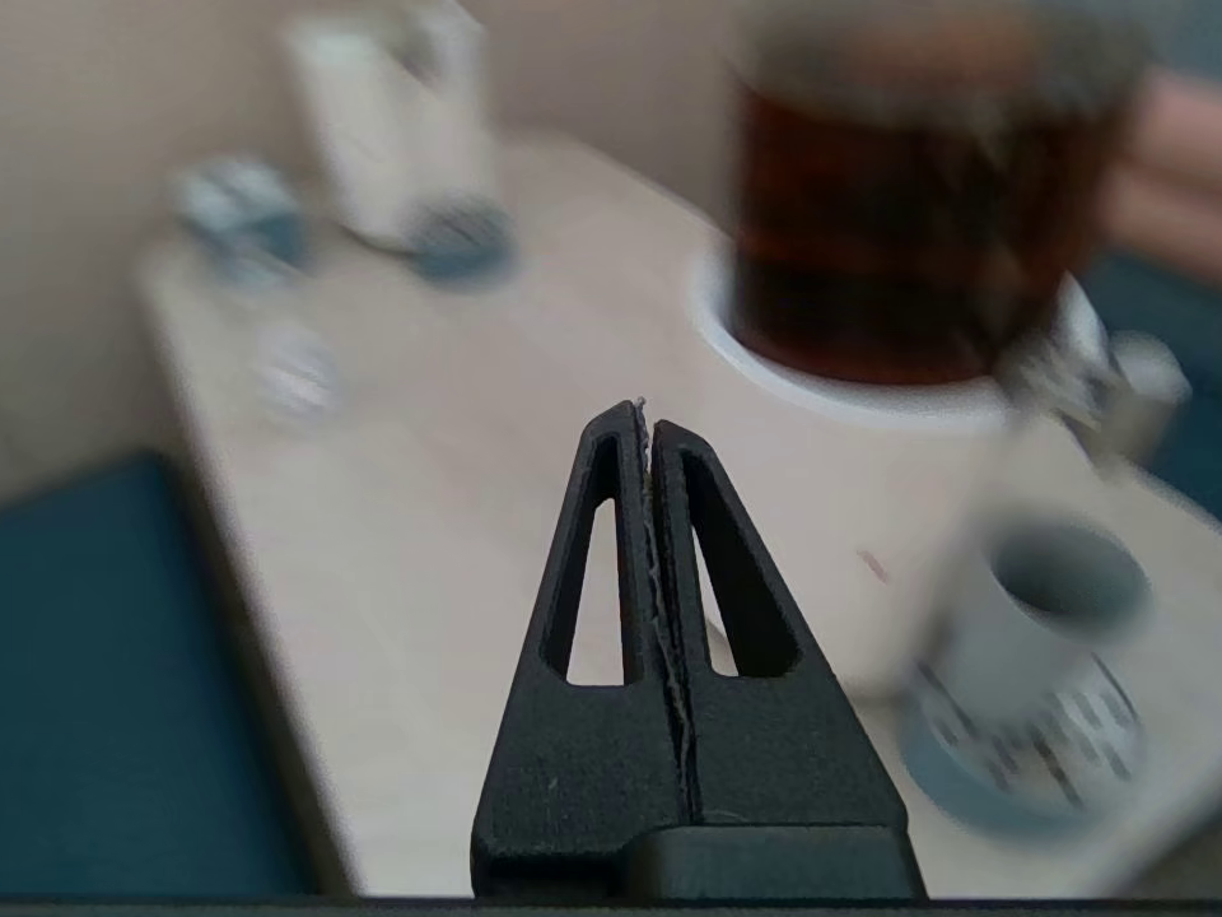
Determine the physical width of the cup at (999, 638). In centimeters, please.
7.5 centimeters
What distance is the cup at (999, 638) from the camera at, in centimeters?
41.5 centimeters
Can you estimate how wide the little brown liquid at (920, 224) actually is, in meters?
0.151 meters
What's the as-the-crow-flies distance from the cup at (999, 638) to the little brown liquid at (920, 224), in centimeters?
21.3 centimeters
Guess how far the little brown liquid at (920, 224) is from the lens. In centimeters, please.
34.5 centimeters
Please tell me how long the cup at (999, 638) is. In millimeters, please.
130 millimeters
